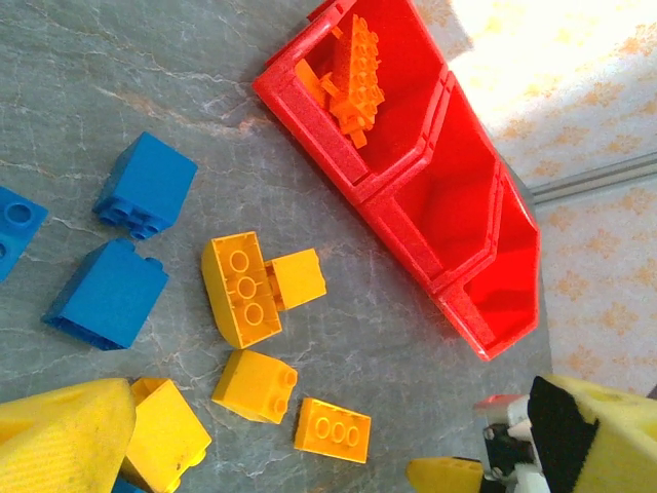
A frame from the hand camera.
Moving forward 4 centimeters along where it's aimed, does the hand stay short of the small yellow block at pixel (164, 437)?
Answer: yes
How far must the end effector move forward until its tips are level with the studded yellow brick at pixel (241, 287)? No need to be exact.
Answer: Approximately 14 centimeters.
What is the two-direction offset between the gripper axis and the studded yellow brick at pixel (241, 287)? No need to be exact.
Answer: You'd move 5 centimeters to the left and 6 centimeters down.
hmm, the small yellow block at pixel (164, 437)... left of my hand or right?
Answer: I'd say left.
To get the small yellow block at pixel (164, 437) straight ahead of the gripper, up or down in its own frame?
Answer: To aim directly at the small yellow block at pixel (164, 437), the end effector must shift, in its own frame, down.
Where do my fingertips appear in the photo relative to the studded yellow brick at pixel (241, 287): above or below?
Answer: In the photo, the fingertips are below the studded yellow brick at pixel (241, 287).
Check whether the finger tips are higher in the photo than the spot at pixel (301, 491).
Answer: Yes.
